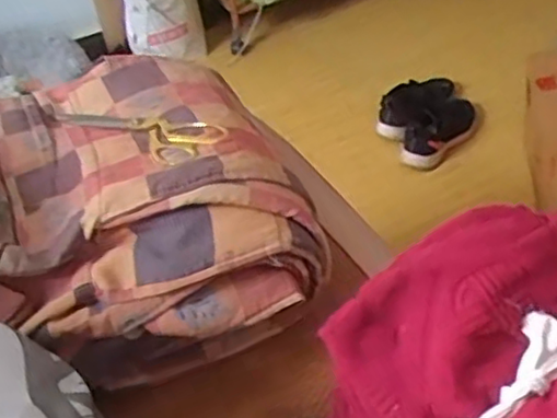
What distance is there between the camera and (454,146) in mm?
1687

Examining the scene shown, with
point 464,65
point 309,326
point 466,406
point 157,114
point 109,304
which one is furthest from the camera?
point 464,65

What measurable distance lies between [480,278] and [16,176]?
55.2 centimetres

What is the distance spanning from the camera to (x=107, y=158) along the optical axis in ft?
2.52

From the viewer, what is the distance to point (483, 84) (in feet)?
5.98

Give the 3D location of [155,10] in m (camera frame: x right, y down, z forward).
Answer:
(-0.339, -0.549, 2.054)

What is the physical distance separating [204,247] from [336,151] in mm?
1100

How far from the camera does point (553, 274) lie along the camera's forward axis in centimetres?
42.1

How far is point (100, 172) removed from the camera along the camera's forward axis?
0.74 m

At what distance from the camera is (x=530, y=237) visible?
0.42m

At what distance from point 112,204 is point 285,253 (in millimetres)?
157

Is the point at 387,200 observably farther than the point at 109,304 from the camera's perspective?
Yes

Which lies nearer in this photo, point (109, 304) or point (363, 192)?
point (109, 304)

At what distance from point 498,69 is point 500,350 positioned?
5.130 ft

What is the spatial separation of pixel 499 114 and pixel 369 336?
1.44 metres

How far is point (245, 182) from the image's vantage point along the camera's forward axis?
0.68 m

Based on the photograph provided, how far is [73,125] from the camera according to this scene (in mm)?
868

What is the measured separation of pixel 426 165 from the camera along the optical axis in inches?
65.11

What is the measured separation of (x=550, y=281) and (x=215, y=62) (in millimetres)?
1813

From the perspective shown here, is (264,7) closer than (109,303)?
No

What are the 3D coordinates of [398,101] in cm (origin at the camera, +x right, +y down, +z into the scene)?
(28.1, -25.2, 173.3)

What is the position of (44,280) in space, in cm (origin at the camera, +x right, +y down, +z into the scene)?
(-20.8, 6.4, 66.0)

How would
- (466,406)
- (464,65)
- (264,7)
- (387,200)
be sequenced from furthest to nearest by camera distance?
(264,7)
(464,65)
(387,200)
(466,406)
